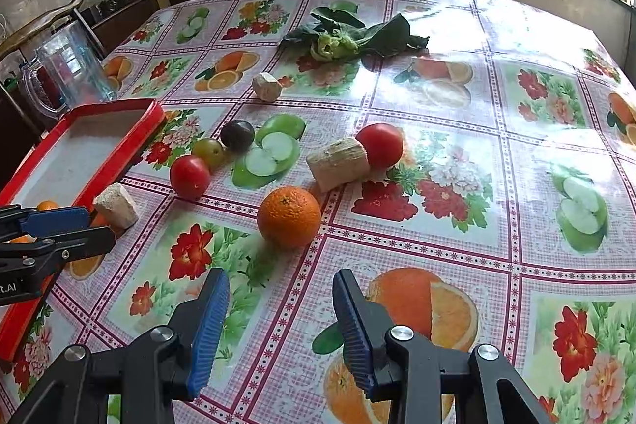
When the red tomato at <381, 140> and the orange at <288, 213> are compared by camera distance, the farther is the red tomato.
The orange at <288, 213> has a width of 3.4 centimetres.
As the crow flies, the orange at <288, 213> to the red tomato at <381, 140> is 8.0 centimetres.
